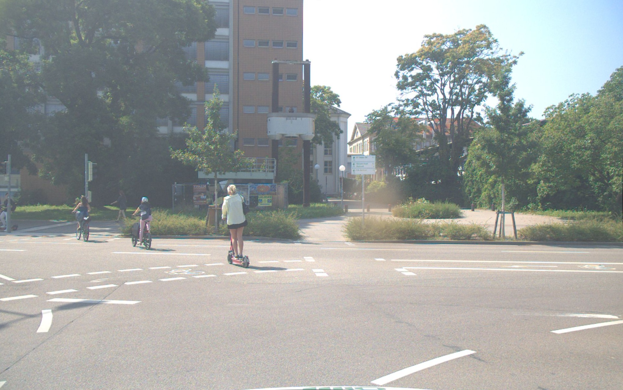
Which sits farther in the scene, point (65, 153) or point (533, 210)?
point (533, 210)

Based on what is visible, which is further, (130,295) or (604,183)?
(604,183)

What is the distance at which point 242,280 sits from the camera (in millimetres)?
10371

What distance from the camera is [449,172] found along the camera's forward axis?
172ft

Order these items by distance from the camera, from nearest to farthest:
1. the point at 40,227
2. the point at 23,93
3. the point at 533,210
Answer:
1. the point at 40,227
2. the point at 23,93
3. the point at 533,210

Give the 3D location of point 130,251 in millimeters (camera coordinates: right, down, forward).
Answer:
(-5844, 1786, 16463)

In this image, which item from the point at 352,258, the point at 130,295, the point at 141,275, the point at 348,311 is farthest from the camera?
the point at 352,258

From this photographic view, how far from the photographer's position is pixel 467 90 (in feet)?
160

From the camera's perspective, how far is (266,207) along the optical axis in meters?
32.5

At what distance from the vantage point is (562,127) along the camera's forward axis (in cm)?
2811

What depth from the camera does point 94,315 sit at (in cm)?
712

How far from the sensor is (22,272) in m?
11.4

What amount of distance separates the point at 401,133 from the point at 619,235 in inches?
1498

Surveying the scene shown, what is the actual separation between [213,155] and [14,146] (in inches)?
648

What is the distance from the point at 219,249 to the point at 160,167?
1805 centimetres

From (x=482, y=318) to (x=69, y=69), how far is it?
30695 millimetres

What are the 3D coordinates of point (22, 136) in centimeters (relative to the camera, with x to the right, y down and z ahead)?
(-1699, -304, 3031)

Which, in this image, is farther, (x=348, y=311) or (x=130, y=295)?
(x=130, y=295)

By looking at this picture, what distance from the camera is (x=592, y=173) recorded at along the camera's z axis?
3043 cm

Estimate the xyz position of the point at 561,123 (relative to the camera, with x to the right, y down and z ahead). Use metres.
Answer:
(13.34, -3.51, 28.49)

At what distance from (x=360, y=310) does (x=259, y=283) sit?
3.07m

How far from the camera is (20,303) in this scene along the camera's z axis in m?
7.97

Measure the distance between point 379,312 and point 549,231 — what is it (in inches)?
642
